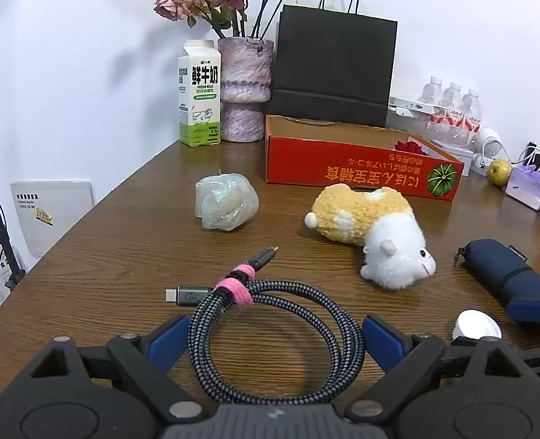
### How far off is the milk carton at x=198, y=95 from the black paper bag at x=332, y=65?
11.4 inches

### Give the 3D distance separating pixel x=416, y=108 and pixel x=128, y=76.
29.1 inches

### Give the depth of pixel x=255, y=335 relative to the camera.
7.9 inches

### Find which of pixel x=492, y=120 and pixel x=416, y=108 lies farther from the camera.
pixel x=492, y=120

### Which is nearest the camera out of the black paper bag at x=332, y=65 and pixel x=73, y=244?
pixel x=73, y=244

